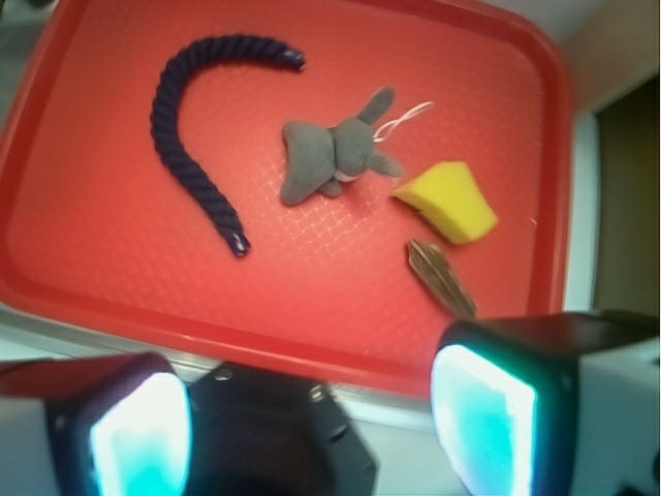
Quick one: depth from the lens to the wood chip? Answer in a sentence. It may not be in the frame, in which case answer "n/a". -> It's roughly 225mm from the lens.
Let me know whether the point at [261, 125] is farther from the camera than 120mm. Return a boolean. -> True
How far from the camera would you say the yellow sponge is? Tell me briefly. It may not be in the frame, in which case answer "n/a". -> Depth: 220mm.
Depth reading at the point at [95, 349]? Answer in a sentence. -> I'd estimate 217mm.
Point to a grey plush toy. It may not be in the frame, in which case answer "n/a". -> [331, 156]
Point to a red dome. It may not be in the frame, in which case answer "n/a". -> n/a
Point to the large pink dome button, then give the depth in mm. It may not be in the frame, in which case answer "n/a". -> n/a
